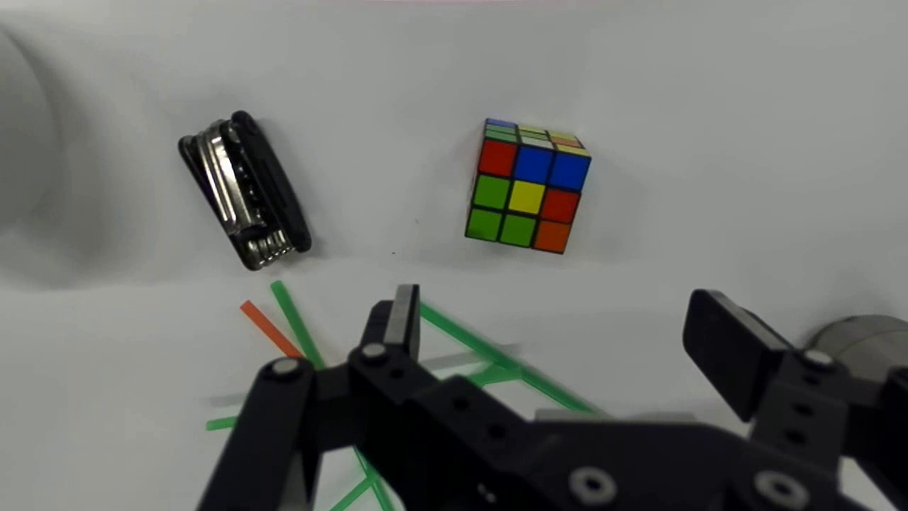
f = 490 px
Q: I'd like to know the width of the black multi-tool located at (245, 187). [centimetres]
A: Around 4.6 cm, I'd say.
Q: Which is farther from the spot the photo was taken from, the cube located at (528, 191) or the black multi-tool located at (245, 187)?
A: The black multi-tool is further away.
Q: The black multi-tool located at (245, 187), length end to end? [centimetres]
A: Maybe 8.5 cm.
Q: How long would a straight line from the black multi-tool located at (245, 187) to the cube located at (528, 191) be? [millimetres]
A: approx 162 mm
